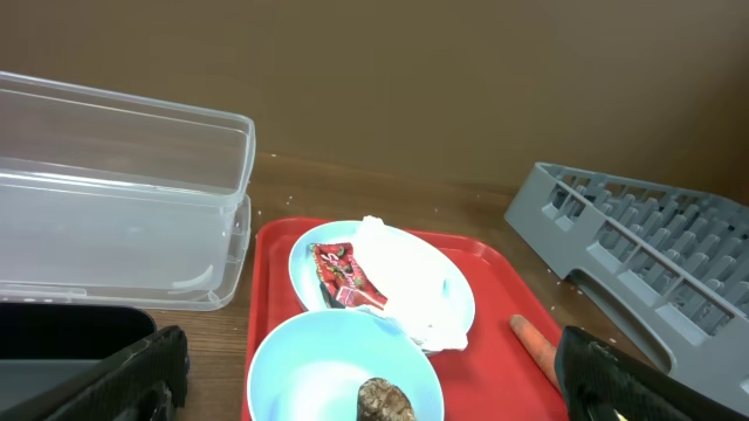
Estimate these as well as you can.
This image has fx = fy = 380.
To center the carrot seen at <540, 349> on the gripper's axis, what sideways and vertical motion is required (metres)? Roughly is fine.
Right: 0.15 m; down: 0.19 m.

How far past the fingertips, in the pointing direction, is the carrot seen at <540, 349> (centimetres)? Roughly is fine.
18 cm.

